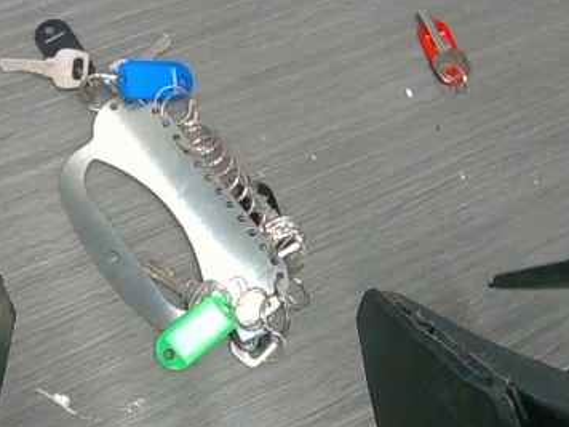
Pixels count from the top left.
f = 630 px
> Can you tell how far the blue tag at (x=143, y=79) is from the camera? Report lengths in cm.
35.6
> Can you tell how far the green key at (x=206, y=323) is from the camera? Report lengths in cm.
33.1
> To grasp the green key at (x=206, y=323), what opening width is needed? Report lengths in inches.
0.9
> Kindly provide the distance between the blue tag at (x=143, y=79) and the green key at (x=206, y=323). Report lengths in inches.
5.6
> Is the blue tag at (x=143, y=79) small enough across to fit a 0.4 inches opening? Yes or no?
no
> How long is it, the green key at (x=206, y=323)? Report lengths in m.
0.048
